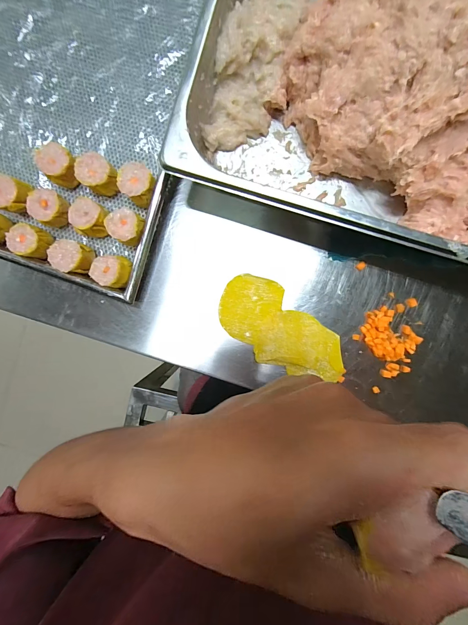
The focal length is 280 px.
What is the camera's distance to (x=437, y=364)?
318 millimetres

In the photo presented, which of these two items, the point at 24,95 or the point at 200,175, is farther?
the point at 24,95

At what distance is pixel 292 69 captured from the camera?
0.271m

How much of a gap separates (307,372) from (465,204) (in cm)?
23.0

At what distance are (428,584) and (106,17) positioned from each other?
1.715 ft

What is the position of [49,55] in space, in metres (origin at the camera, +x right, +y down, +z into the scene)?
(-0.210, -0.292, 0.319)

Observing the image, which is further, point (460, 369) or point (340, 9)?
point (460, 369)

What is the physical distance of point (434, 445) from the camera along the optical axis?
9.8cm

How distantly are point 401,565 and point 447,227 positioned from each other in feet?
0.929

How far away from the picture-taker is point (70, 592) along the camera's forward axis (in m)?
0.200

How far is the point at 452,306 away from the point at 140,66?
0.441m

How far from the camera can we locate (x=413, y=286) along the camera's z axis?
1.033ft

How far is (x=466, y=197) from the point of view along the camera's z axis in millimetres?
271

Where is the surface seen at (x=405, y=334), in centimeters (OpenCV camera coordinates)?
(19.3, 2.5, 31.6)

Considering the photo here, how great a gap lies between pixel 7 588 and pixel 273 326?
0.293 metres

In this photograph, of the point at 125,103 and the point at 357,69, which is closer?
the point at 357,69

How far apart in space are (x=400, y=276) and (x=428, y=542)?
271mm

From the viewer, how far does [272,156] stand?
1.029ft

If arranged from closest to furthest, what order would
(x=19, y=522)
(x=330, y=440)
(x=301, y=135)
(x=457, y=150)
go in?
1. (x=330, y=440)
2. (x=19, y=522)
3. (x=457, y=150)
4. (x=301, y=135)

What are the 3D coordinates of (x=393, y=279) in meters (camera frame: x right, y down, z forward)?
(0.180, -0.037, 0.316)

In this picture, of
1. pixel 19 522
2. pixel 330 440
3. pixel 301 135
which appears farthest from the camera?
pixel 301 135

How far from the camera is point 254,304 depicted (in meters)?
0.320

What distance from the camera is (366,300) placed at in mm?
319
